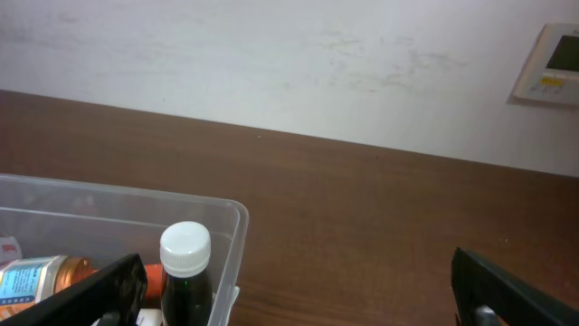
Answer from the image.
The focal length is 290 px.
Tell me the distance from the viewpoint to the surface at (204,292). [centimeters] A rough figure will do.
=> 19
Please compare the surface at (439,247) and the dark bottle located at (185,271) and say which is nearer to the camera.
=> dark bottle located at (185,271)
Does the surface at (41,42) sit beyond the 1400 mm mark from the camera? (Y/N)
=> N.
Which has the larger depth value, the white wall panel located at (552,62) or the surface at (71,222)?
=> white wall panel located at (552,62)
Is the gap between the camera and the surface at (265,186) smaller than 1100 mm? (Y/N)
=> Y.
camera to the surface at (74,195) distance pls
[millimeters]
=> 246
